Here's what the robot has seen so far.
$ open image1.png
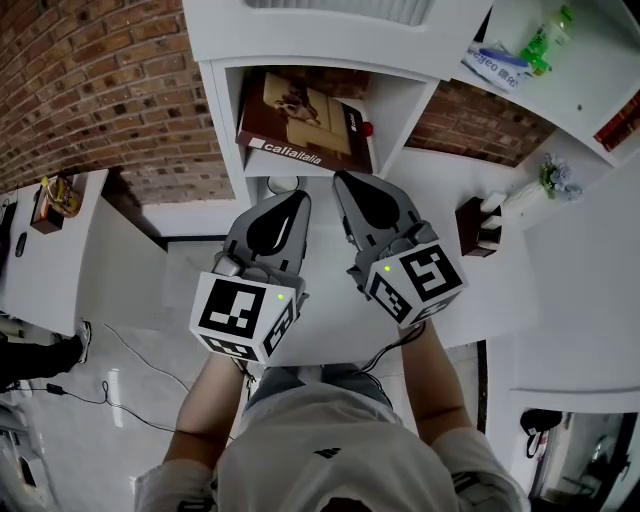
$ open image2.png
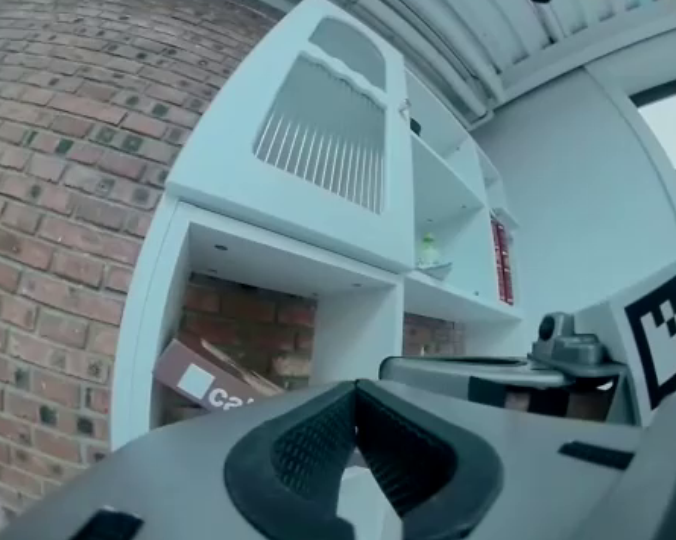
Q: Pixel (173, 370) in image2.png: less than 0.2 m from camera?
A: Yes.
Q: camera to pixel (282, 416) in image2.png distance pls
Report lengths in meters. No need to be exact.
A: Roughly 0.07 m from the viewpoint.
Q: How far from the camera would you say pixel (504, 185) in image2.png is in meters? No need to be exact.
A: 1.08 m from the camera.
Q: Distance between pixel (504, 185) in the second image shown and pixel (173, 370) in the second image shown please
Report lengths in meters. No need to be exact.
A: Approximately 1.52 m.
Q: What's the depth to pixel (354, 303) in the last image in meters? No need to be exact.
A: I'd say 0.37 m.
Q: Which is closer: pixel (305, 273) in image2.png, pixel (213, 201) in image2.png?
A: Pixel (213, 201) in image2.png is the nearer one.
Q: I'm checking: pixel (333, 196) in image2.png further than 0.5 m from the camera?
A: No.
